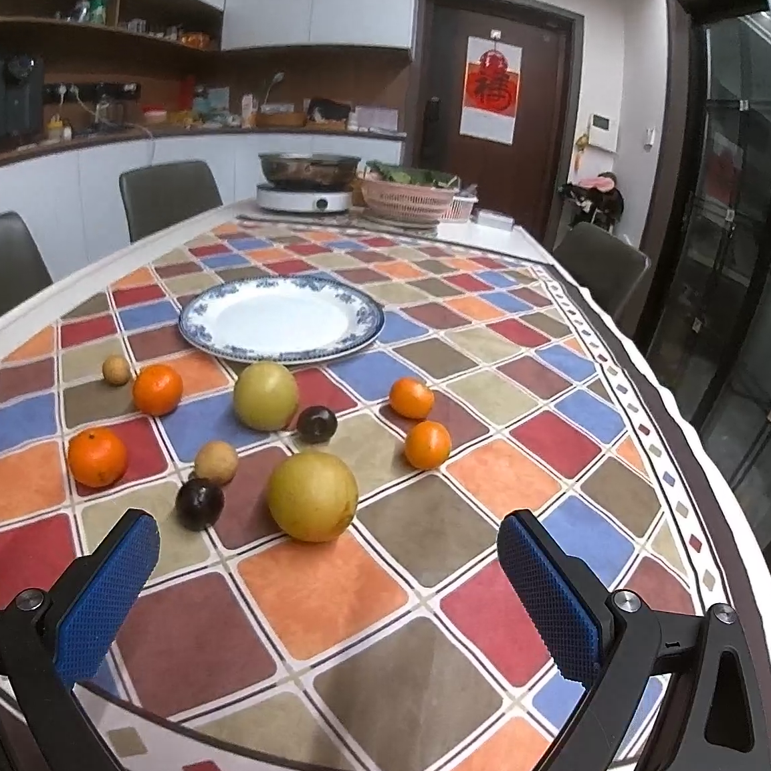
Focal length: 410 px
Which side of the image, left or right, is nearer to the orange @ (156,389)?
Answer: Left.
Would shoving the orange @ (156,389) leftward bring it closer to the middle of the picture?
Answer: No.
